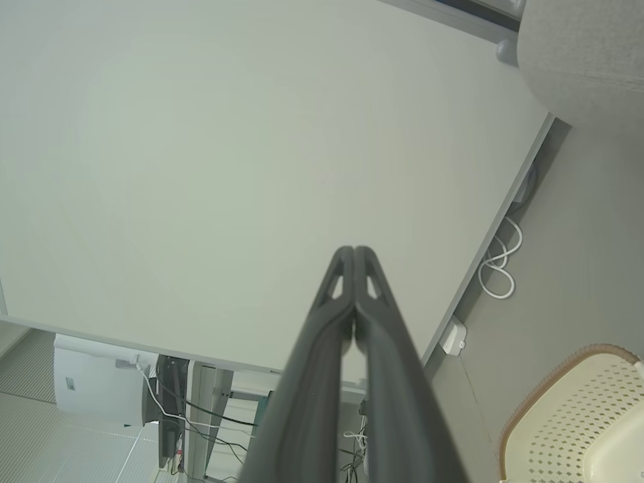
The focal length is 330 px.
Input: Depth reading at the point at 432,255?
Output: 80.3 cm
Input: The point at 37,127 — depth?
Output: 69.9 cm
Input: So how far away from us is the basket at 607,429 in this picture?
Output: 43.0 cm
Input: How far off is the point at 532,253 from the basket at 607,429?
Output: 37.2 cm
Input: I need to know: is the point at 532,253 over 130 cm from the camera? Return a boolean.
Output: false
Input: From where this photo was taken, how far away is the point at 91,199?
Output: 76.8 cm
